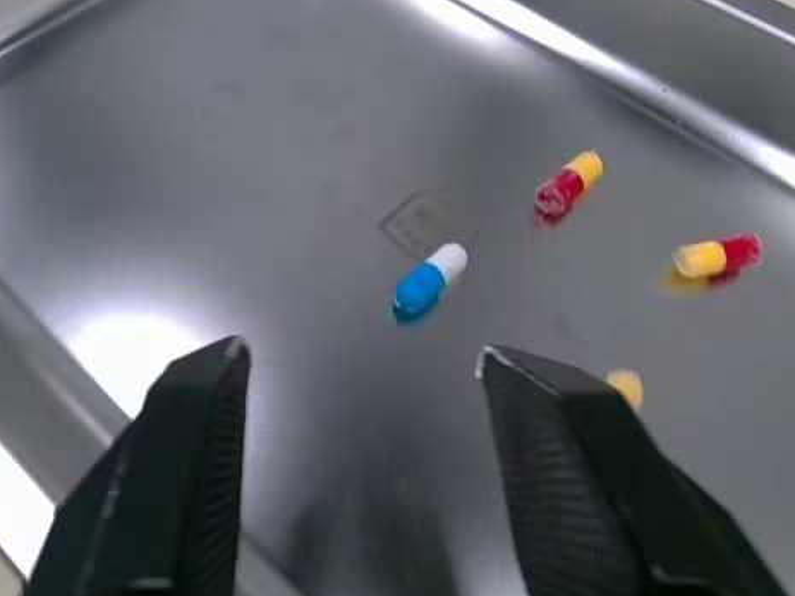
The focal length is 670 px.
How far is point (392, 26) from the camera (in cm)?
20.4
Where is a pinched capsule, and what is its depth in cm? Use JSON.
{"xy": [557, 196], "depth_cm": 16.3}
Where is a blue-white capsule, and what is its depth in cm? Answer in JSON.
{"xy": [419, 291], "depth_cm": 14.9}
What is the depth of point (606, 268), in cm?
16.1
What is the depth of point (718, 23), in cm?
17.3
